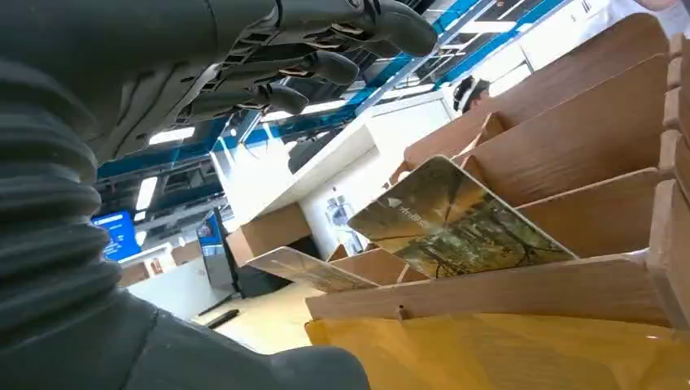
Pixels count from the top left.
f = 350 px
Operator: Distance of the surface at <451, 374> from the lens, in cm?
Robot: 15.4 cm
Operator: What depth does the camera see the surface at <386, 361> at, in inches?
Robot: 7.6 in
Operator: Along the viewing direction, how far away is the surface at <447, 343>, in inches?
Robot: 6.0 in
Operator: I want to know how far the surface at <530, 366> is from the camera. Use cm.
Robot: 12.1 cm
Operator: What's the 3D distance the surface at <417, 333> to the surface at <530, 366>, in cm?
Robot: 5.4 cm
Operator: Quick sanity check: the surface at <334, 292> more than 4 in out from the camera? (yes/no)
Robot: Yes
